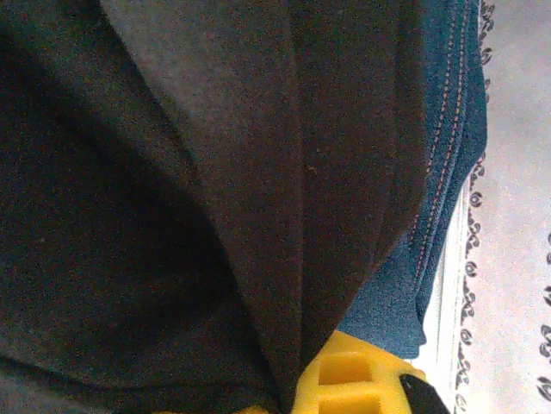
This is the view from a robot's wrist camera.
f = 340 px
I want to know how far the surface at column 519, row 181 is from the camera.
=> roughly 9.3 in
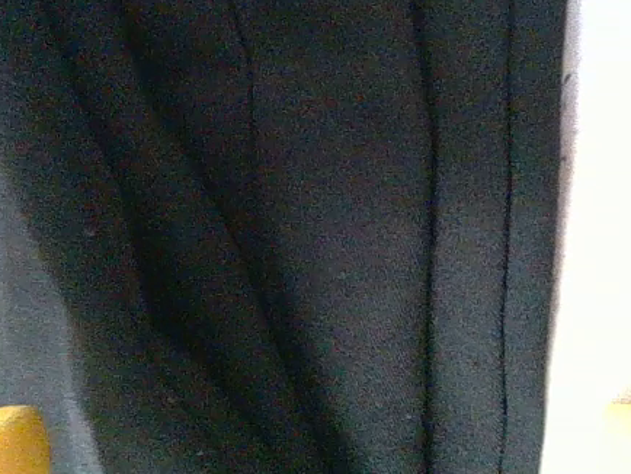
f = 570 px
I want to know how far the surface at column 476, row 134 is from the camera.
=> roughly 3.6 in
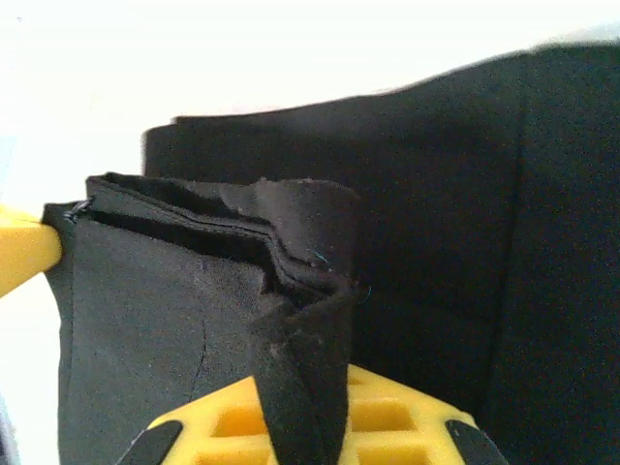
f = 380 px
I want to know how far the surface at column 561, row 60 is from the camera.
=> roughly 4.3 in
